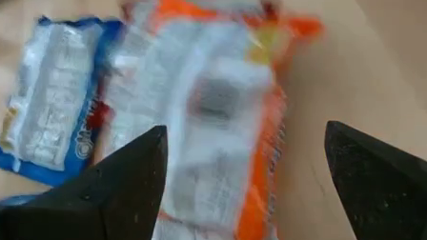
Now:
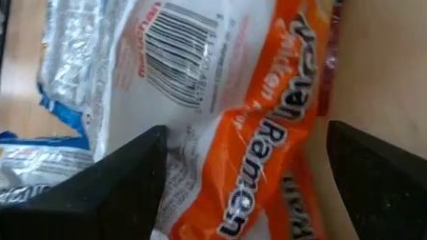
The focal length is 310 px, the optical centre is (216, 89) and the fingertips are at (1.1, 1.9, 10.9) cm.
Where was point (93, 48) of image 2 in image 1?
[77, 117]
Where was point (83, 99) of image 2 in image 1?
[64, 160]
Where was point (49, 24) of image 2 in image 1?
[23, 91]
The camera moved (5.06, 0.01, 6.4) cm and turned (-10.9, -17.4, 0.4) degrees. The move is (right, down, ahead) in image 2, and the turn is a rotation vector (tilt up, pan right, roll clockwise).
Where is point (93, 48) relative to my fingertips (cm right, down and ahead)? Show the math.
Same point in image 1: (77, 117)
Lens distortion: small
Without the rotation = (77, 117) rotated by (10.9, 17.4, -0.4) degrees = (179, 58)
Disparity in x = 179 - 93 = 86 px
Pixels from centre = 179 - 216 = -37 px
Depth = (focal length × move right - pixels from centre × move ahead) / disparity = (310 × 5.06 - (-37) × 6.4) / 86 = (1568.6 - (-236.8)) / 86 = 1805.4 / 86 = 21.0 cm
Right of the camera = (x - centre x) × depth / focal length = (93 - 216) × 21.0 / 310 = -8.3 cm
Down from the camera = (y - centre y) × depth / focal length = (48 - 89) × 21.0 / 310 = -2.8 cm
Offset = (right, down, depth) - fingertips = (-8.3, -2.8, 21.0) - (1.1, 1.9, 10.9) = (-9.4, -4.7, 10.1) cm
Between the fingers? no
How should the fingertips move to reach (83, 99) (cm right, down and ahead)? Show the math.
Same point in image 1: (64, 160)
Lens distortion: small
Without the rotation = (64, 160) rotated by (10.9, 17.4, -0.4) degrees = (171, 96)
Disparity in x = 171 - 83 = 88 px
Pixels from centre = 171 - 216 = -45 px
Depth = (focal length × move right - pixels from centre × move ahead) / disparity = (310 × 5.06 - (-45) × 6.4) / 88 = (1568.6 - (-288)) / 88 = 1856.6 / 88 = 21.1 cm
Right of the camera = (x - centre x) × depth / focal length = (83 - 216) × 21.1 / 310 = -9.1 cm
Down from the camera = (y - centre y) × depth / focal length = (99 - 89) × 21.1 / 310 = 0.7 cm
Offset = (right, down, depth) - fingertips = (-9.1, 0.7, 21.1) - (1.1, 1.9, 10.9) = (-10.2, -1.2, 10.2) cm
Between the fingers? no
